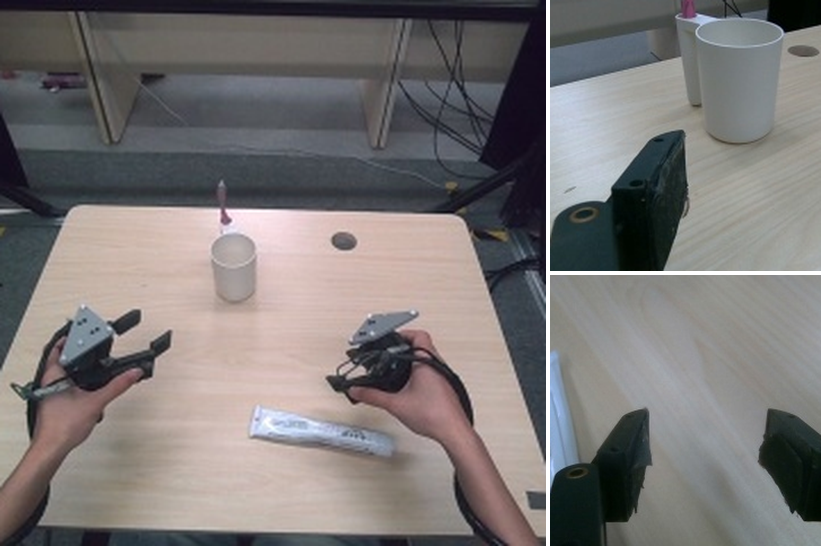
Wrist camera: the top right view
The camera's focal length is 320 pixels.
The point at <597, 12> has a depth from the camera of one thousand five hundred fourteen millimetres.
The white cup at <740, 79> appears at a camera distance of two hundred forty-nine millimetres.
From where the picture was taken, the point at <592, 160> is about two hundred ninety-six millimetres away.
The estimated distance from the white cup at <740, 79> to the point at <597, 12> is one thousand four hundred thirty-two millimetres.
